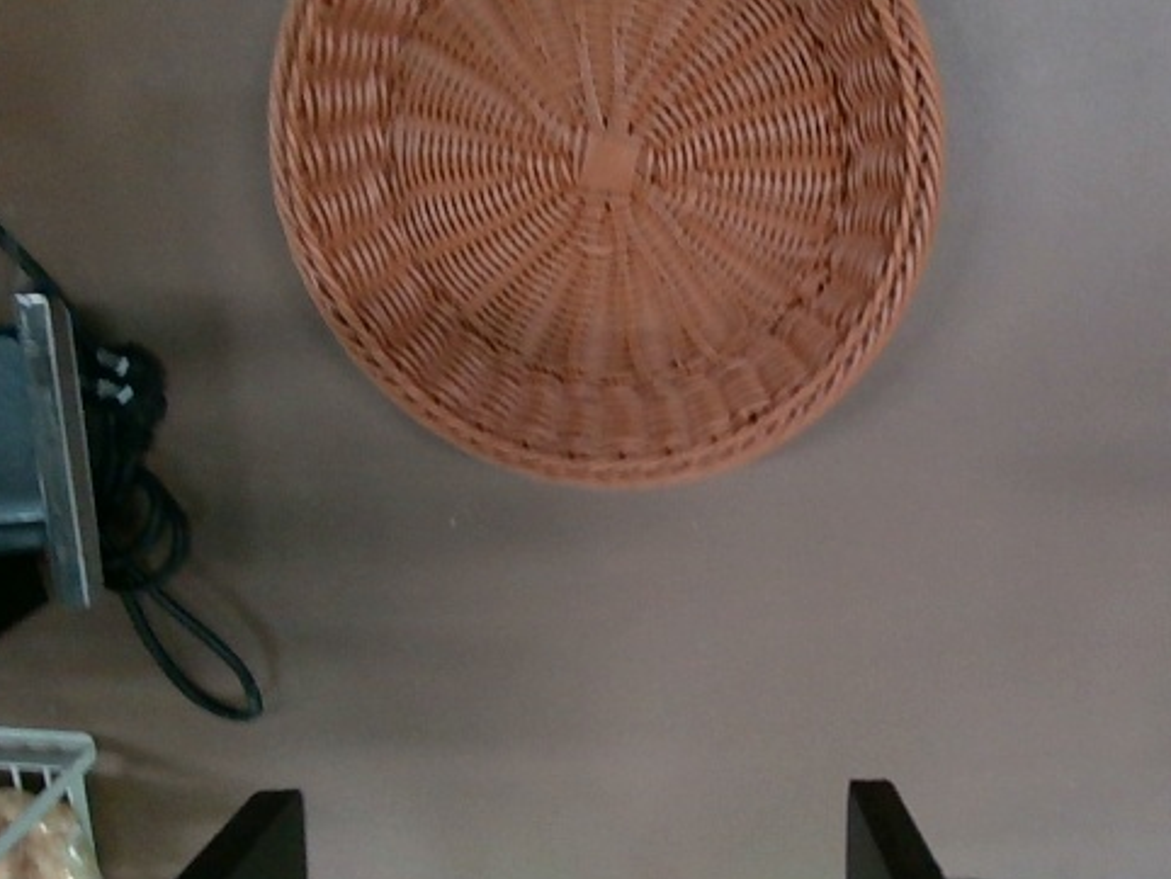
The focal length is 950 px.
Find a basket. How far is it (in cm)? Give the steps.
Pixel: (606, 134)
Opposite edges: (273, 163), (941, 163)
Size in pixels = 941 - 273 = 668 px
Real size: about 28.9 cm
Distance = focal length * real size / size in pixels = 950 * 28.9 / 668 = 41.1 cm
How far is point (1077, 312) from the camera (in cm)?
48.0
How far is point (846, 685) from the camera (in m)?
0.554
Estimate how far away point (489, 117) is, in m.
0.441
